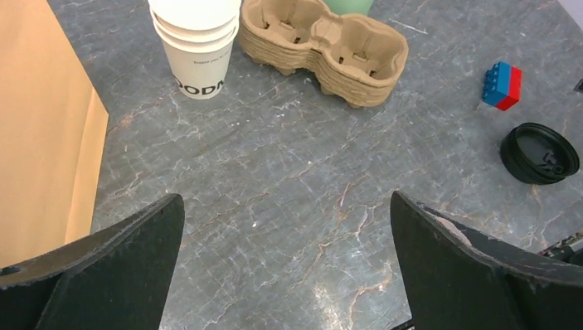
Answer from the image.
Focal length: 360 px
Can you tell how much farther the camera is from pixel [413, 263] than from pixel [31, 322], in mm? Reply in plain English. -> 59 mm more distance.
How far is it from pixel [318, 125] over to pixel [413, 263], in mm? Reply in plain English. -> Best guess: 371 mm.
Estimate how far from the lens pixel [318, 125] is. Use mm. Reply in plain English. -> Approximately 481 mm.
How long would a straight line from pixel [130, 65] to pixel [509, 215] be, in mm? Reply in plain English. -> Close to 543 mm.
